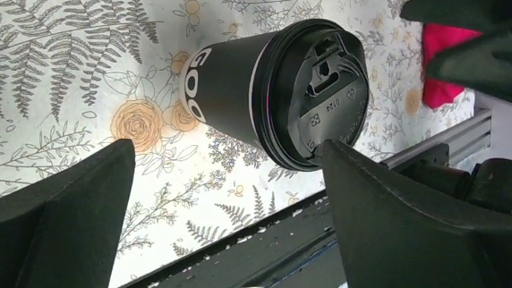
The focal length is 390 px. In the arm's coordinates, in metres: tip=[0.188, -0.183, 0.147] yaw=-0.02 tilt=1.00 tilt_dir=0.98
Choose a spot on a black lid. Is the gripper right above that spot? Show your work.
Black lid: pixel (313, 87)
Where the gripper would land: (98, 107)
Error right in the picture ~ 0.072 m
Error up in the picture ~ 0.017 m
Picture right, in the arm's axes = (cos(yaw), sin(yaw)) = (cos(-0.02), sin(-0.02)) = (1.000, -0.020)
Picture up, in the arm's axes = (-sin(yaw), cos(yaw)) = (0.020, 1.000)
Move = error right * picture right + error up * picture up = 0.072 * (1.000, -0.020) + 0.017 * (0.020, 1.000) = (0.072, 0.016) m
Target = tip + move = (0.188, -0.183) + (0.072, 0.016) = (0.260, -0.167) m
Distance to move = sqrt(0.072**2 + 0.016**2) = 0.074 m
Lined up (within 0.02 m)? 0.074 >= 0.02, so no
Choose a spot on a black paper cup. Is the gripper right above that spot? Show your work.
Black paper cup: pixel (274, 85)
Where the gripper would land: (98, 107)
Error right in the picture ~ 0.052 m
Error up in the picture ~ 0.018 m
Picture right, in the arm's axes = (cos(yaw), sin(yaw)) = (cos(-0.02), sin(-0.02)) = (1.000, -0.020)
Picture up, in the arm's axes = (-sin(yaw), cos(yaw)) = (0.020, 1.000)
Move = error right * picture right + error up * picture up = 0.052 * (1.000, -0.020) + 0.018 * (0.020, 1.000) = (0.052, 0.017) m
Target = tip + move = (0.188, -0.183) + (0.052, 0.017) = (0.240, -0.166) m
Distance to move = sqrt(0.052**2 + 0.017**2) = 0.055 m
Lined up (within 0.02 m)? 0.055 >= 0.02, so no
